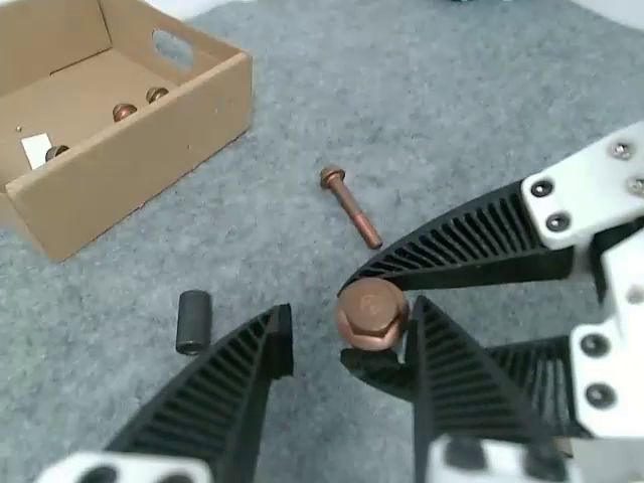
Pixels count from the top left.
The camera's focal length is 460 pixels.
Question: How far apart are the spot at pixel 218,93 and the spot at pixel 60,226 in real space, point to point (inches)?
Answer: 4.8 inches

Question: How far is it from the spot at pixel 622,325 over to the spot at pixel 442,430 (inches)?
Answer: 2.1 inches

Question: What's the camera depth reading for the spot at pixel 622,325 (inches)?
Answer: 4.0 inches

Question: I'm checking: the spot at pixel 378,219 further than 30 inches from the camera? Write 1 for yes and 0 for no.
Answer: 0

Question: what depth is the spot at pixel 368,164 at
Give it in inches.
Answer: 12.4 inches

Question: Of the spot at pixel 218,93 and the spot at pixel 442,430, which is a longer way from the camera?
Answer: the spot at pixel 218,93

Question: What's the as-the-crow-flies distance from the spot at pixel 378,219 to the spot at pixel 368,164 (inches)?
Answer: 1.8 inches

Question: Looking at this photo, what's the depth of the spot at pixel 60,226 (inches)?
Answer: 9.4 inches

